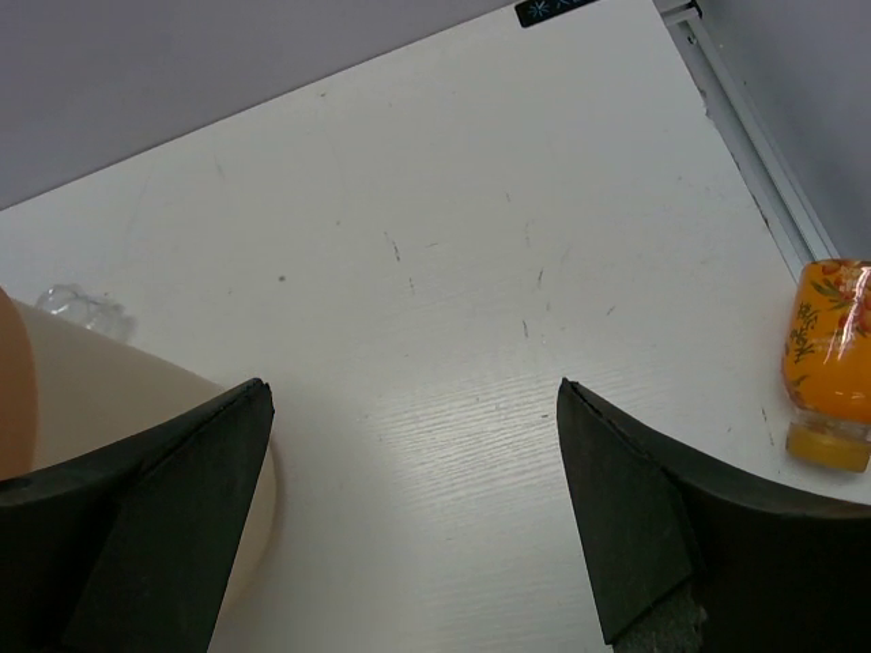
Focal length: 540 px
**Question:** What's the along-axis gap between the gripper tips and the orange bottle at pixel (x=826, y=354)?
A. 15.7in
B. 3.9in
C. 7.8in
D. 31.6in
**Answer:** B

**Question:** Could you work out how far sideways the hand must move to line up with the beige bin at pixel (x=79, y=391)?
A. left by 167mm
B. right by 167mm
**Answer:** A

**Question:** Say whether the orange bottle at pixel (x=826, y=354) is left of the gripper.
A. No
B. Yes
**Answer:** A

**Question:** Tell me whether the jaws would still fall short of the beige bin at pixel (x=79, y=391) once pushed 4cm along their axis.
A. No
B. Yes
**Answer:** B

